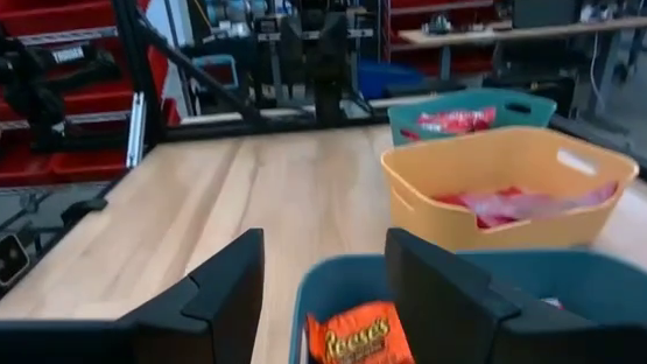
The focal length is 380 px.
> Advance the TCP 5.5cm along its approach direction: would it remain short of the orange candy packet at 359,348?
Yes
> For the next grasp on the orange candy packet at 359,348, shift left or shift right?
Right
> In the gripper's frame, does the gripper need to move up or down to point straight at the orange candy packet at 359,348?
Down
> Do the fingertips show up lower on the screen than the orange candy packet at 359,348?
No
